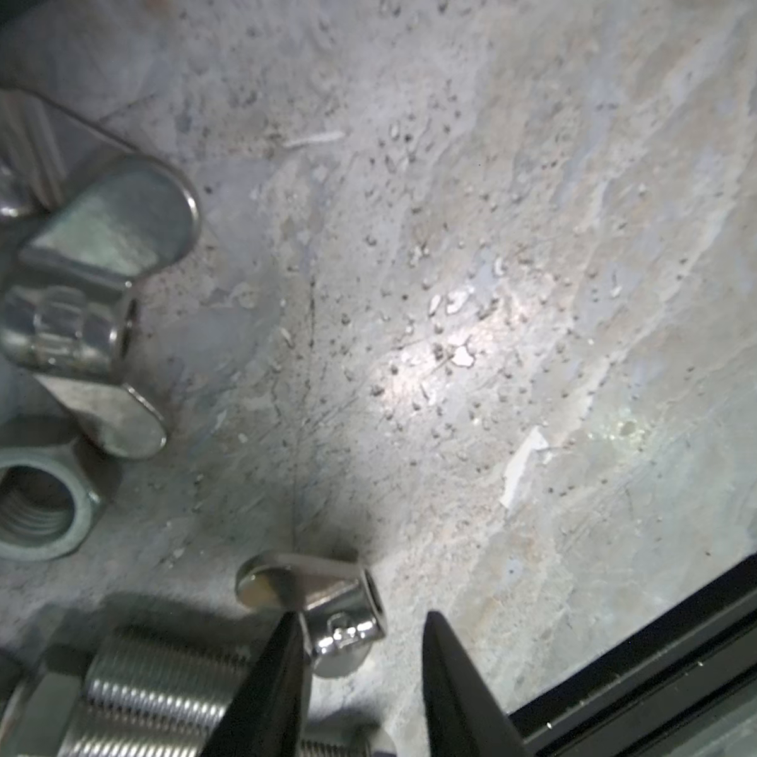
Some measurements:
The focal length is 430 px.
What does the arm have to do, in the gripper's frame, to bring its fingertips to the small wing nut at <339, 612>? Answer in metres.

Left 0.004 metres / up 0.001 metres / forward 0.005 metres.

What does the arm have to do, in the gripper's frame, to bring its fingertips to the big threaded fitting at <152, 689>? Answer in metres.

Left 0.046 metres / down 0.011 metres / back 0.004 metres.

